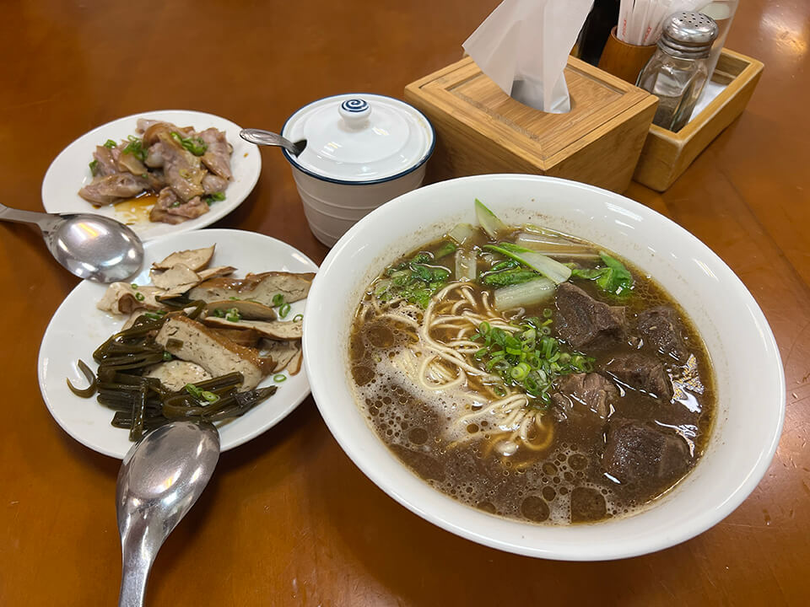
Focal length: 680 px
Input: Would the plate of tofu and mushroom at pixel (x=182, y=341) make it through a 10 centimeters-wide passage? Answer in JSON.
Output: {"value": false}
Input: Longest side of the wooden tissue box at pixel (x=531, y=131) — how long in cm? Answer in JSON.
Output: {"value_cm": 14.1}
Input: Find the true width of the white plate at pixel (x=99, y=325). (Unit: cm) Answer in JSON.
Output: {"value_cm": 15.8}
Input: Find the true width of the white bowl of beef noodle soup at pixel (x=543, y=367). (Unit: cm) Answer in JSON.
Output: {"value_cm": 22.3}
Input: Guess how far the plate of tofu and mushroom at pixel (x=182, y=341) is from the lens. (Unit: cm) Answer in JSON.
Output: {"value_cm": 34.7}
